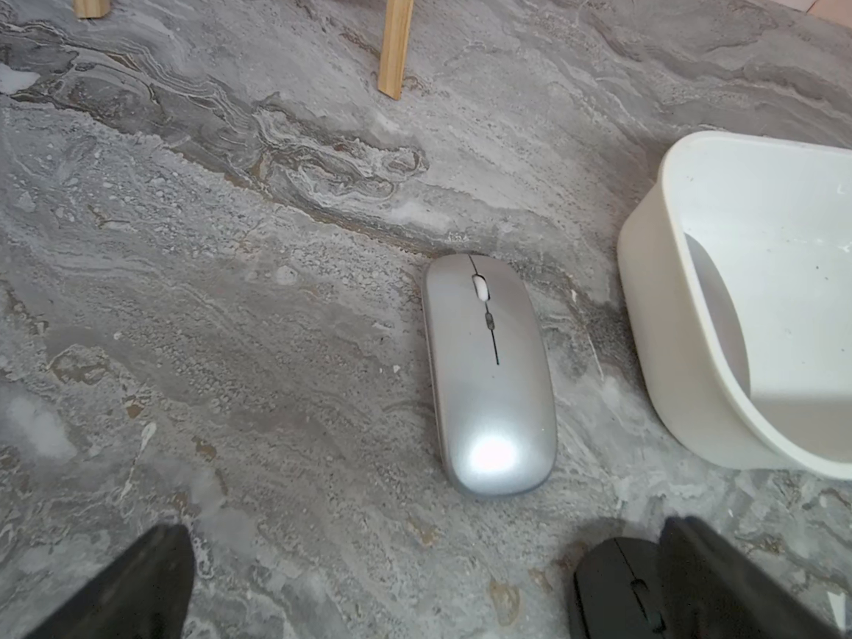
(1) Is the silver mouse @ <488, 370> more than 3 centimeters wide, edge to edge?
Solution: Yes.
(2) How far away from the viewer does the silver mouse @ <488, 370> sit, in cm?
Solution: 22
